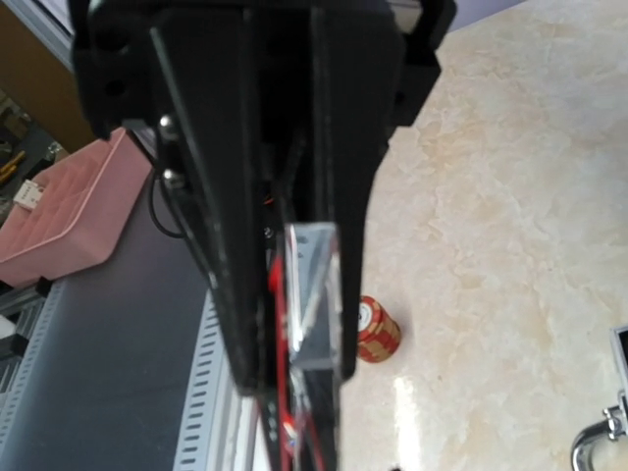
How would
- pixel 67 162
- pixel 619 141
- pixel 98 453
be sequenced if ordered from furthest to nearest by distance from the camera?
pixel 67 162 > pixel 98 453 > pixel 619 141

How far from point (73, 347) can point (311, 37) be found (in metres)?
0.647

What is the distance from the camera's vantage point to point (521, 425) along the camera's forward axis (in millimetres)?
292

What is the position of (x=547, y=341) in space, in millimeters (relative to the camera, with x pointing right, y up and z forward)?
(161, -72, 316)

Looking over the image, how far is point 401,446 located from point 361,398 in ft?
0.172

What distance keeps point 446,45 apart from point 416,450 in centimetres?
49.0

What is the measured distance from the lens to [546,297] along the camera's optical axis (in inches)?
13.21

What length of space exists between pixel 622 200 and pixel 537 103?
152 mm

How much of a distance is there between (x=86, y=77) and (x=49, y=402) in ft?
1.977

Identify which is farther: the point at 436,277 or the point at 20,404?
the point at 20,404

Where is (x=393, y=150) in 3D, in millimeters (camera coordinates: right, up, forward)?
(91, 91, 529)

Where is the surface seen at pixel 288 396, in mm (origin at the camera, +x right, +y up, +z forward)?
(-4, -30, 90)

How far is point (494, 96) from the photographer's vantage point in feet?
1.624

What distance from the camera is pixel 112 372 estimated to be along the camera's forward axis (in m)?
0.551

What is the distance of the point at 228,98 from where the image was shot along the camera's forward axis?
0.313ft

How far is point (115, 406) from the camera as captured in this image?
0.512 meters

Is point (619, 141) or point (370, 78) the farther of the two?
point (619, 141)

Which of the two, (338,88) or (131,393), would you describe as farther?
(131,393)

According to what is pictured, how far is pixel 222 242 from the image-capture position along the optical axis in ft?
0.305

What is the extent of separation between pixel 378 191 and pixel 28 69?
53.44 inches

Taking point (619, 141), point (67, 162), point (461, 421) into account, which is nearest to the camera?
point (461, 421)

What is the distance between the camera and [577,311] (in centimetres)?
31.6

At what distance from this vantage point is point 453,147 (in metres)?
0.481
